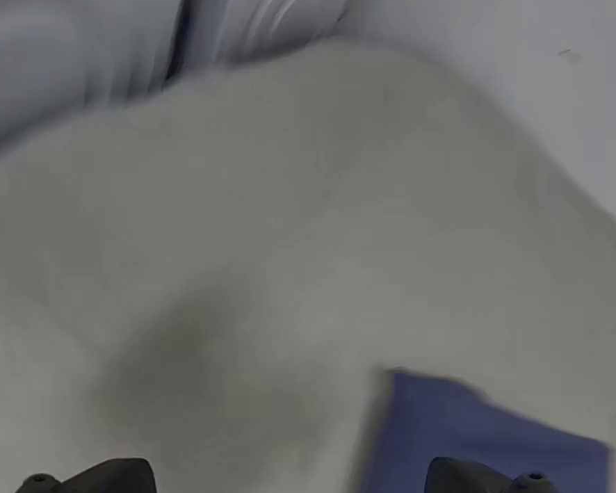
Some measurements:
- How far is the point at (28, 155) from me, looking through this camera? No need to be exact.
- The depth of the point at (28, 155) is 0.29 metres.
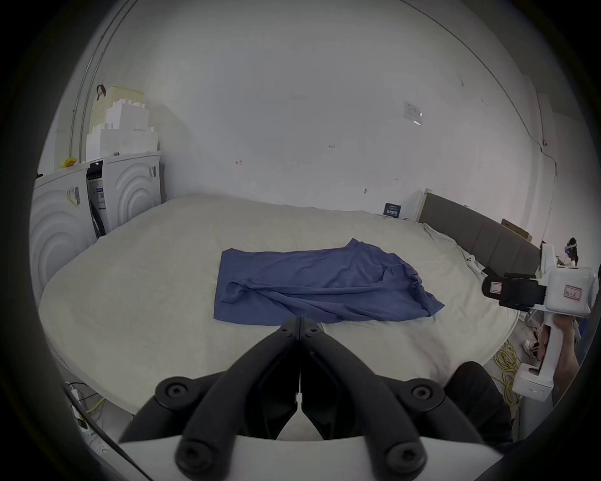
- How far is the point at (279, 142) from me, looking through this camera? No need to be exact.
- The depth of the point at (279, 142) is 1.12 metres.
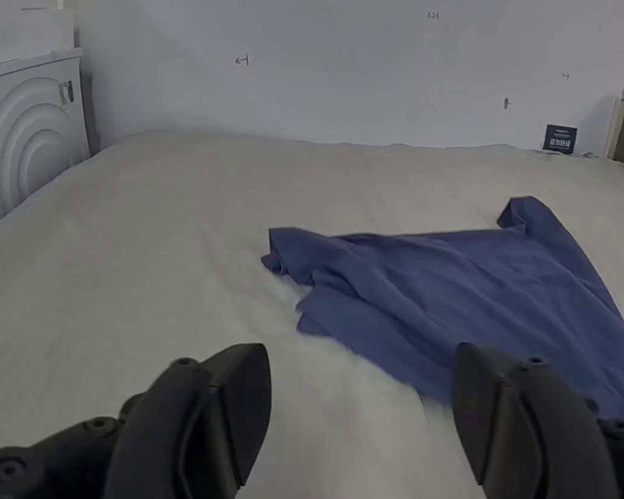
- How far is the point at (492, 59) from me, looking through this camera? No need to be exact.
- The depth of the point at (492, 59) is 0.98 metres.
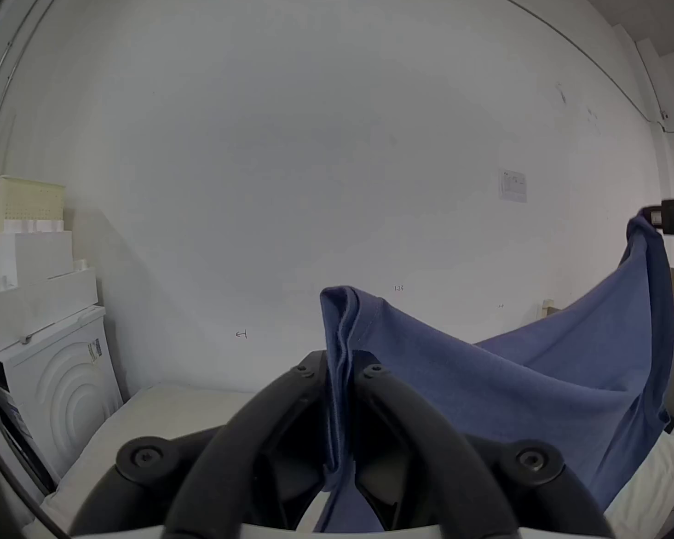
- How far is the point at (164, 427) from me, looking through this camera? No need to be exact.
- The depth of the point at (164, 427) is 0.67 metres.
